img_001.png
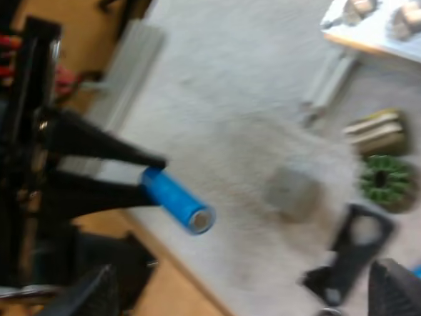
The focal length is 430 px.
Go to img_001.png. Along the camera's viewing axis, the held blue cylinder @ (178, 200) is 239mm out.
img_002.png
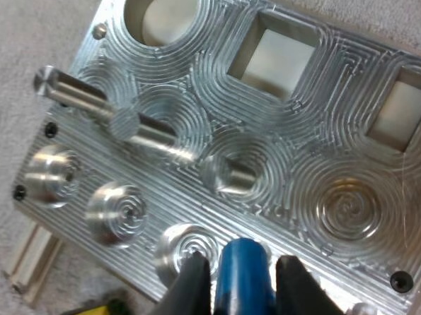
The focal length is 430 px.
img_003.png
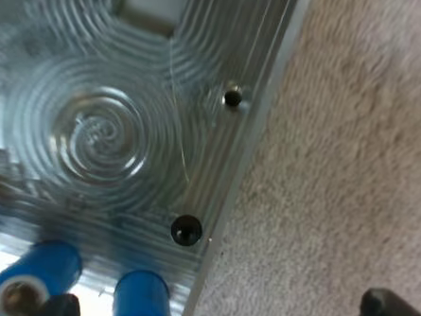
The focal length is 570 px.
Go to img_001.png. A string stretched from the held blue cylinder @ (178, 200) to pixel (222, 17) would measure 406mm.
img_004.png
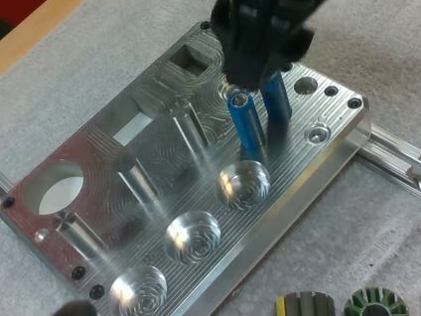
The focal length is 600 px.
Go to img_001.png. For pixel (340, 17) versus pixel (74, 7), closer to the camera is pixel (340, 17).
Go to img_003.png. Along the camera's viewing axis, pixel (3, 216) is 184mm out.
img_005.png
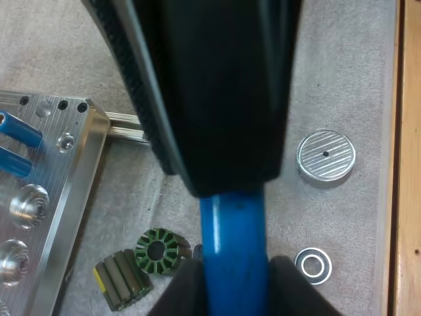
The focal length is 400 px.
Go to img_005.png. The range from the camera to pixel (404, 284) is 320mm.
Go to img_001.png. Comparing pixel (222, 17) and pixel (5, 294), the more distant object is pixel (222, 17).
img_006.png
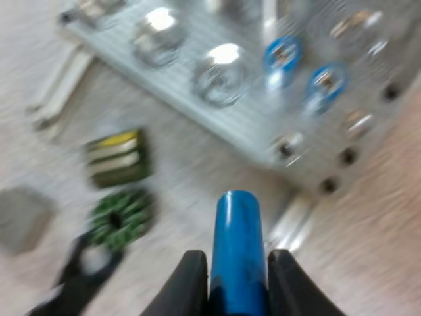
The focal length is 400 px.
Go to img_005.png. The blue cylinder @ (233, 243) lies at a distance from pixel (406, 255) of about 289mm.
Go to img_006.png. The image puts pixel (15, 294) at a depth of 346mm.
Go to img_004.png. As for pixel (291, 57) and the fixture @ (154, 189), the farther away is the fixture @ (154, 189).
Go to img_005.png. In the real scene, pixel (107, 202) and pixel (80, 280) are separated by 76mm, point to point.
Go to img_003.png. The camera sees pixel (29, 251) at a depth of 172mm.
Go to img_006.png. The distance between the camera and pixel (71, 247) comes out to 339mm.
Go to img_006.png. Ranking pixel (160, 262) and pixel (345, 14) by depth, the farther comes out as pixel (160, 262).
